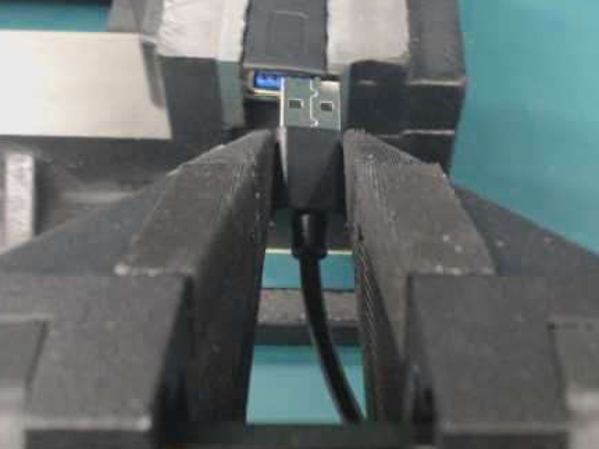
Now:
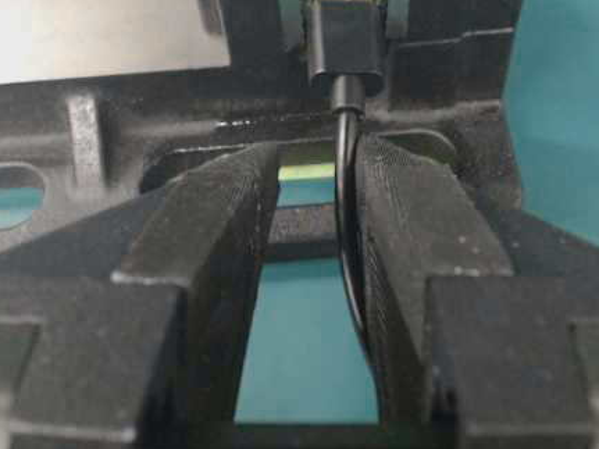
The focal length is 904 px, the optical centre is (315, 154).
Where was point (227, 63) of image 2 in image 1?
[168, 136]
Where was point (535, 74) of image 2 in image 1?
[482, 179]
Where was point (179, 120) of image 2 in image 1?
[118, 188]
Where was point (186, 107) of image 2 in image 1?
[125, 176]
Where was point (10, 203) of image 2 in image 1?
out of view
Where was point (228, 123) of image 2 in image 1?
hidden
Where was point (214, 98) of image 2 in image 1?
[154, 169]
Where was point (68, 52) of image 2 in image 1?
[14, 109]
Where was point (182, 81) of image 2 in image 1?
[123, 149]
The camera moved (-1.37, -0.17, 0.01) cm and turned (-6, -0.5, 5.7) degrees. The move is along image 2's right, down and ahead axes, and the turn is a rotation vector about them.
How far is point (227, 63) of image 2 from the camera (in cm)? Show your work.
Same point in image 1: (168, 136)
Lens distortion: small
Corrected for the turn = (168, 136) rotated by (6, 0.5, -5.7) degrees = (169, 55)
Parallax in x = 169 - 227 = -58 px
Pixels from centre = 169 - 315 = -146 px
Depth = (focal length * move right - pixels from centre * move ahead) / parallax = (904 * (-1.37) - (-146) * 0.01) / (-58) = (-1238.48 - (-1.46)) / (-58) = -1237.02 / (-58) = 21.3 cm
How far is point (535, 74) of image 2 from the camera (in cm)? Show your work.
Same point in image 1: (482, 179)
Lens distortion: small
Corrected for the turn = (482, 179) rotated by (6, 0.5, -5.7) degrees = (488, 67)
Parallax in x = 488 - 535 = -47 px
Pixels from centre = 488 - 315 = 173 px
Depth = (focal length * move right - pixels from centre * move ahead) / parallax = (904 * (-1.37) - 173 * 0.01) / (-47) = (-1238.48 - 1.73) / (-47) = -1240.21 / (-47) = 26.4 cm
